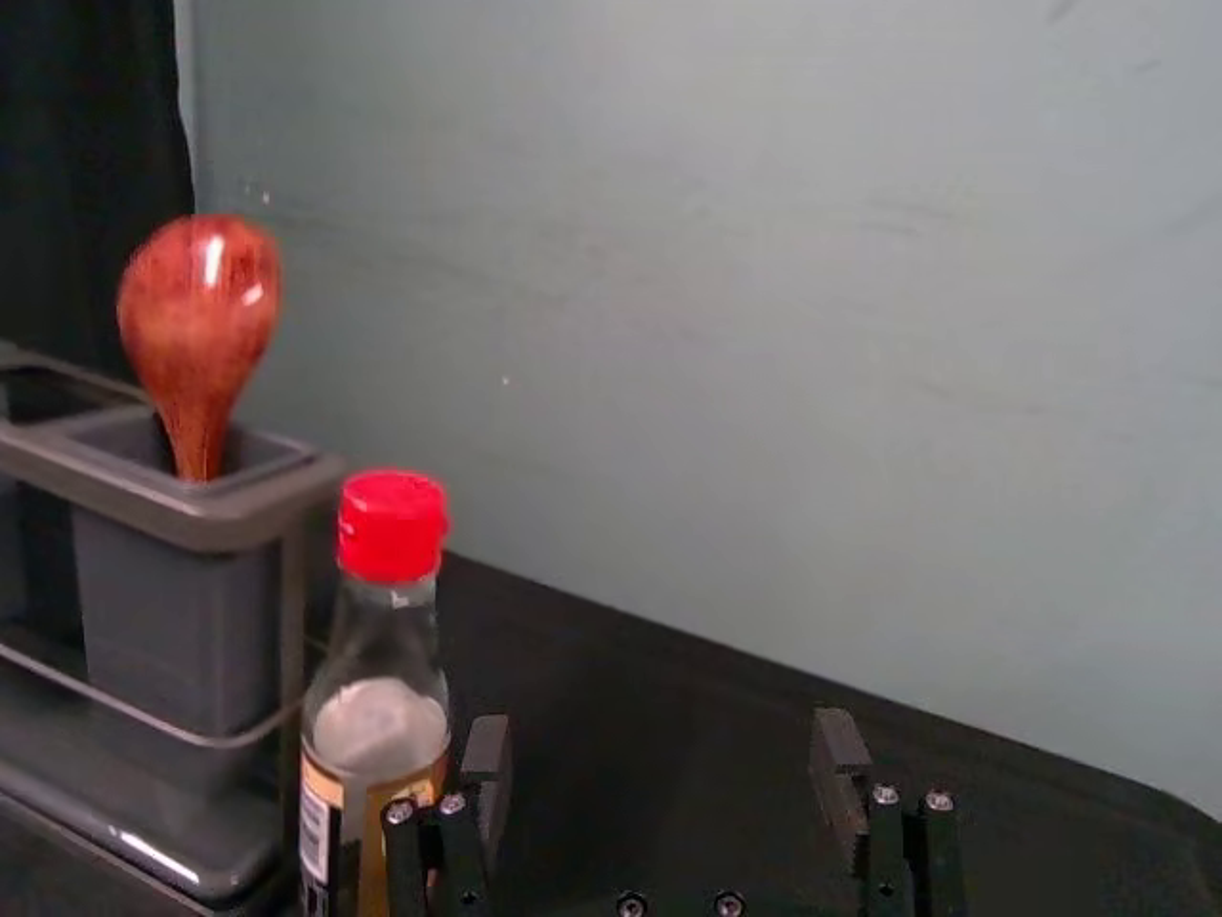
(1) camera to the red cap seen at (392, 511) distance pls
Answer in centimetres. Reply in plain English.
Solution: The camera sees the red cap seen at (392, 511) at a depth of 20.3 centimetres.
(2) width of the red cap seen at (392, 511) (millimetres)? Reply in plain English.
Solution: A grasp on the red cap seen at (392, 511) requires a jaw opening of about 29 millimetres.
